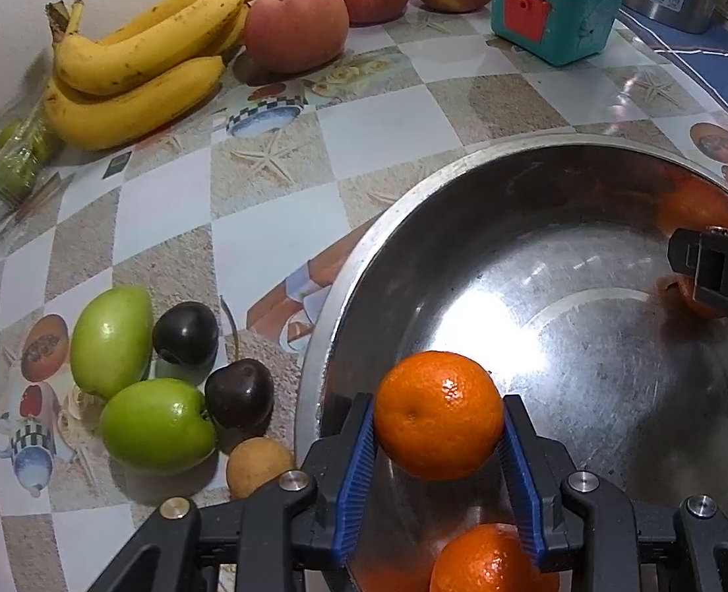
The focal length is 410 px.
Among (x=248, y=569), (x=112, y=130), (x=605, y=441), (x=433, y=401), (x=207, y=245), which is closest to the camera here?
(x=248, y=569)

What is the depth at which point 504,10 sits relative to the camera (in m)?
0.222

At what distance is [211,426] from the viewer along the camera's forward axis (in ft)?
0.446

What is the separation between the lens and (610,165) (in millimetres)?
149

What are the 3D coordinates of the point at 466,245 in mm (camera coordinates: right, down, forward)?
(41, -20, 157)

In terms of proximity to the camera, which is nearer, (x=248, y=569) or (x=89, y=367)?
(x=248, y=569)

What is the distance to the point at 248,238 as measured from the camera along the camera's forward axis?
0.617 feet

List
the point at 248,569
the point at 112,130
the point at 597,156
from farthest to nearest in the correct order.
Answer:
the point at 112,130
the point at 597,156
the point at 248,569

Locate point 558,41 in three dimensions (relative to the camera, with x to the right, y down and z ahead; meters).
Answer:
(0.121, -0.171, 0.206)

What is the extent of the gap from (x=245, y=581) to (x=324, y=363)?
0.075 meters

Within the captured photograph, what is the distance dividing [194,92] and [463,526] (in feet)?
0.947

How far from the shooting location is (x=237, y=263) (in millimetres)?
183

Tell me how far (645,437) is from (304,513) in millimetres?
130

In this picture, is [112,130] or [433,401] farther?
[112,130]

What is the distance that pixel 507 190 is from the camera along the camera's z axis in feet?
0.507

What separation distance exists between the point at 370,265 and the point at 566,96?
0.182 meters

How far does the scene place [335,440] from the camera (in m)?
0.098

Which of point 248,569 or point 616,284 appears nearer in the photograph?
point 248,569

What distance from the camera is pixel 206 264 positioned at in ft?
0.609

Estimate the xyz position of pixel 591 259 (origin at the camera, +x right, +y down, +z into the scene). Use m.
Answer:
(0.099, -0.016, 0.158)

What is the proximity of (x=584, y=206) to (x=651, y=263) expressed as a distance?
0.042 meters

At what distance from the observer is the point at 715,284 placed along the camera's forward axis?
6.7 cm

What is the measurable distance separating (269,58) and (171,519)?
0.257 m
